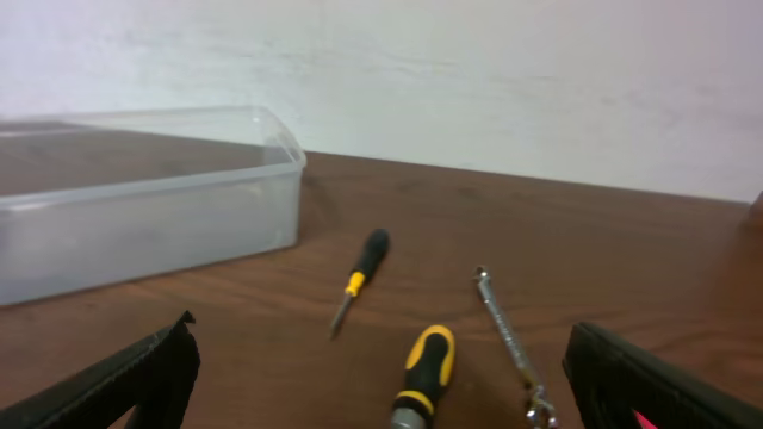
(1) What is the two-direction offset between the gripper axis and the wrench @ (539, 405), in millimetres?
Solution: 113mm to the right, then 164mm down
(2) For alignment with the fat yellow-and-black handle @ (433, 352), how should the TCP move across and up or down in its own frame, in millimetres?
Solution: 38mm to the right, then 130mm down
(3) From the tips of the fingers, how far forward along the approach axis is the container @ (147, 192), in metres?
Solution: Approximately 0.200m
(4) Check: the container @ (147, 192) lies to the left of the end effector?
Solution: Yes
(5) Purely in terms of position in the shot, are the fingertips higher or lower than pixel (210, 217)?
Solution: Lower
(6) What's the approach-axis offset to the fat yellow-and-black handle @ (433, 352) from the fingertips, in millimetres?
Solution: Approximately 134mm
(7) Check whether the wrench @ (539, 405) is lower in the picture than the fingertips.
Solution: Yes
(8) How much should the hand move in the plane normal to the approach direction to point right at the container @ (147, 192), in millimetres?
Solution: 177mm to the left, then 36mm down
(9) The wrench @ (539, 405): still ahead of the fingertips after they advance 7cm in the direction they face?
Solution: Yes
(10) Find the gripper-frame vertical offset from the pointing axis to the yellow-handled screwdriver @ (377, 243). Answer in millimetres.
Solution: 121mm down
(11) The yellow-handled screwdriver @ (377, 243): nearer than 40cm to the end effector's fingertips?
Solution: Yes
